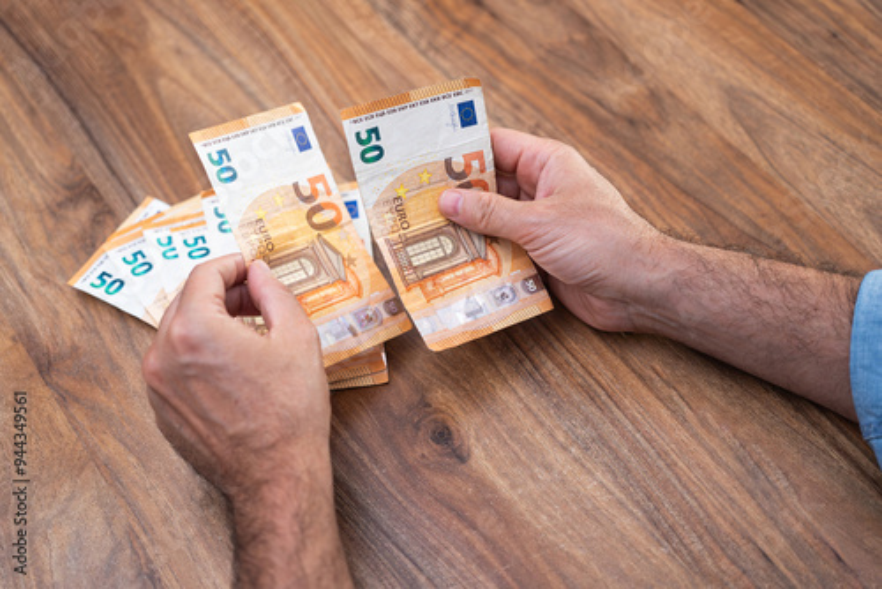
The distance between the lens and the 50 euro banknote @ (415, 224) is 466mm.
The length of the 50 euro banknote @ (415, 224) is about 130mm.
